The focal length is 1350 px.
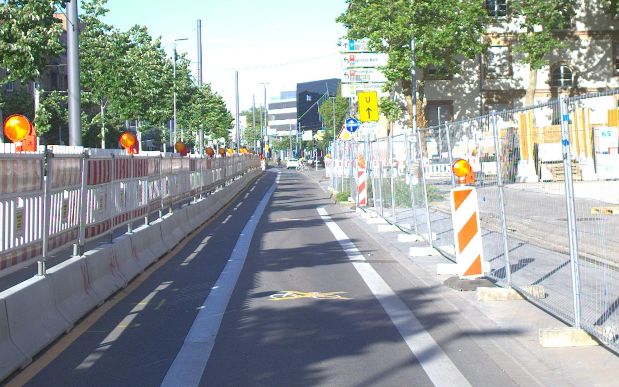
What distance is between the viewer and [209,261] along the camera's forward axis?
20250 mm

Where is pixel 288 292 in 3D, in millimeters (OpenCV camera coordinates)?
(-245, 1140, 15667)

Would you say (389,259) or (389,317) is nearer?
(389,317)

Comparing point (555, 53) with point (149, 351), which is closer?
point (149, 351)

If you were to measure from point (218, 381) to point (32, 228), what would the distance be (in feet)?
7.33

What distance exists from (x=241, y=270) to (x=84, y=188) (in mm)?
5808

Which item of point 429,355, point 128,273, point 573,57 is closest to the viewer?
point 429,355

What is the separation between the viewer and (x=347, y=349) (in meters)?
11.1

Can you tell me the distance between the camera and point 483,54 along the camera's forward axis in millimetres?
68780

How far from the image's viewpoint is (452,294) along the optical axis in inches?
608

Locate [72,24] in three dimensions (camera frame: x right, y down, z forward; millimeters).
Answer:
(-5083, -3604, 28965)

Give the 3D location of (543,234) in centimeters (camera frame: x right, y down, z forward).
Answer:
(415, 72, 2395)

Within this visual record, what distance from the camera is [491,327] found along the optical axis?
12488 millimetres

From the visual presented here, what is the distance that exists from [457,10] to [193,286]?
52.8m

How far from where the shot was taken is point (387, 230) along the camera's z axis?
2921cm

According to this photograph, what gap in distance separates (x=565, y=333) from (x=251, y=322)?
312 centimetres

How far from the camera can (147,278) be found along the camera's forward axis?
17.2m

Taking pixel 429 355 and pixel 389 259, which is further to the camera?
pixel 389 259

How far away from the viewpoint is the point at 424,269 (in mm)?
19283

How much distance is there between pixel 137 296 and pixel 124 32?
23.5 m

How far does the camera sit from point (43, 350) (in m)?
10.2

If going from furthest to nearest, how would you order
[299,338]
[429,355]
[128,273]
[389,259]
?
[389,259]
[128,273]
[299,338]
[429,355]

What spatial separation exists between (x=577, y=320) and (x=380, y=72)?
39755 mm
